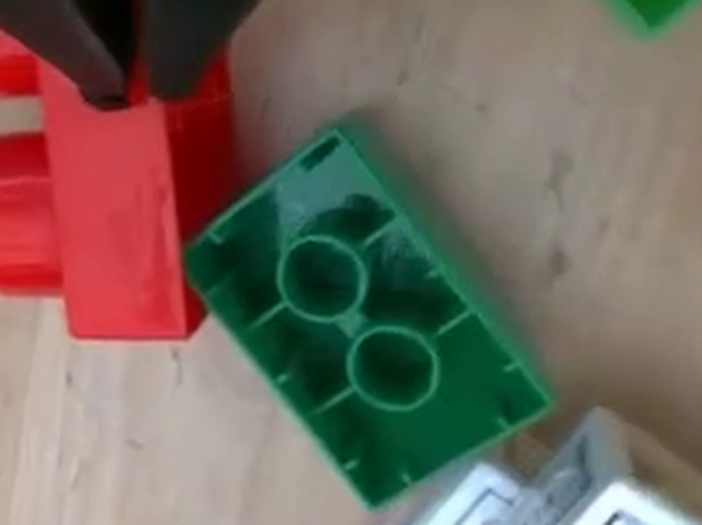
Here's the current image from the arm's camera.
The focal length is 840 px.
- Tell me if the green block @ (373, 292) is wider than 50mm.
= no
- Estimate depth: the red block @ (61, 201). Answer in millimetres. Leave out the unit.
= 102
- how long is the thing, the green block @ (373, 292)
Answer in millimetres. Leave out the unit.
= 40
